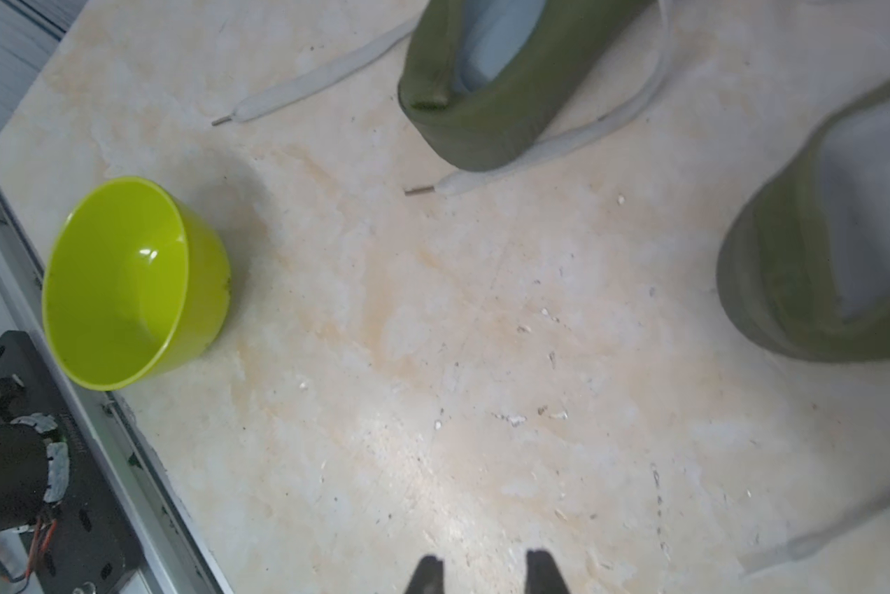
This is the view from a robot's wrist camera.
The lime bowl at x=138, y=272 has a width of 11.1 centimetres.
